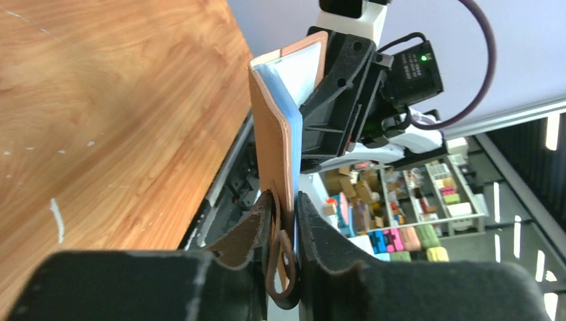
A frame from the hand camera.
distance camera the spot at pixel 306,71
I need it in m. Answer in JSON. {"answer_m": 0.200}
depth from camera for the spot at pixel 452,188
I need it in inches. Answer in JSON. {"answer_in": 173.1}
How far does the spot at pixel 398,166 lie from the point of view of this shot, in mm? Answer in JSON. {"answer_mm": 582}
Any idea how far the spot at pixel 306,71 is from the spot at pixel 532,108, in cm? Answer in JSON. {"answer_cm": 75.0}
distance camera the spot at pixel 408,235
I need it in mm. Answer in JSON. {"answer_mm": 4182}
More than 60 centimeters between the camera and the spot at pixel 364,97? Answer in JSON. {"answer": false}
